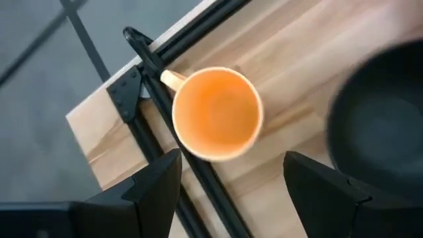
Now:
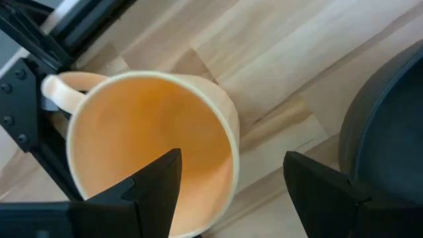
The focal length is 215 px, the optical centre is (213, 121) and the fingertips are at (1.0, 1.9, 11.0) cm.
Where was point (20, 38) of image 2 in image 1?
[140, 52]
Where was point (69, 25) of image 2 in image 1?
[165, 47]
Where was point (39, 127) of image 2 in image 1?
[136, 108]
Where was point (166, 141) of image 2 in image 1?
[212, 119]
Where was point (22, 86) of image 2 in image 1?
[132, 82]
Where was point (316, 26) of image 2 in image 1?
[319, 54]
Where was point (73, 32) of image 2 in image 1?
[167, 52]
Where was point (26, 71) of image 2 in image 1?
[136, 73]
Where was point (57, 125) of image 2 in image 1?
[143, 109]
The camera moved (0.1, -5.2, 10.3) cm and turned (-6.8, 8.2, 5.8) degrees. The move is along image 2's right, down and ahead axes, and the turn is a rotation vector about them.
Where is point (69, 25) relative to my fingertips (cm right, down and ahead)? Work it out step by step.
In image 1: (165, 47)
Lens distortion: small
Without the rotation = (165, 47) rotated by (6.8, -8.2, -5.8) degrees = (119, 20)
Disparity in x = 119 - 69 = 50 px
Pixels from centre = 119 - 213 = -94 px
Depth = (focal length · move right - pixels from centre · move ahead) / disparity = (215 · 0.1 - (-94) · 10.3) / 50 = (21.5 - (-968.2)) / 50 = 989.7 / 50 = 19.8 cm
Right of the camera ≈ -13.5 cm
Down from the camera ≈ -9.0 cm
From the fingertips = (right, down, depth) - fingertips = (-13.5, -9.0, 19.8) - (1.0, 1.9, 11.0) = (-14.5, -10.9, 8.8) cm
Would the fingertips close on that exact spot? no
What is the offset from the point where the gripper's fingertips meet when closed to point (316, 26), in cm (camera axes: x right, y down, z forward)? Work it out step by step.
In image 1: (319, 54)
Lens distortion: small
Without the rotation = (319, 54) rotated by (6.8, -8.2, -5.8) degrees = (279, 21)
Disparity in x = 279 - 316 = -37 px
Pixels from centre = 279 - 213 = 66 px
Depth = (focal length · move right - pixels from centre · move ahead) / disparity = (215 · 0.1 - 66 · 10.3) / (-37) = (21.5 - 679.8) / (-37) = -658.3 / (-37) = 17.8 cm
Right of the camera ≈ 8.7 cm
Down from the camera ≈ -8.0 cm
From the fingertips = (right, down, depth) - fingertips = (8.7, -8.0, 17.8) - (1.0, 1.9, 11.0) = (7.7, -9.9, 6.8) cm
Would the fingertips close on that exact spot? no
